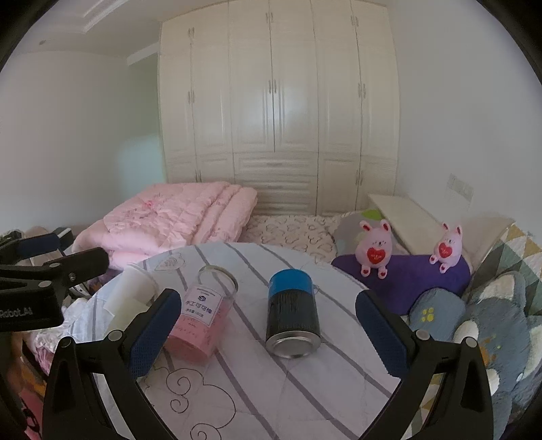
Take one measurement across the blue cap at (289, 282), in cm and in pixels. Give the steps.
True span ~ 6.0 cm
Endpoints: (269, 284), (311, 280)
Span in pixels = sqrt((311 - 269)**2 + (284 - 280)**2) = 42 px
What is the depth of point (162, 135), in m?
1.82
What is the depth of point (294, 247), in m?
1.21
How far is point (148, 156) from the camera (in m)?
2.66
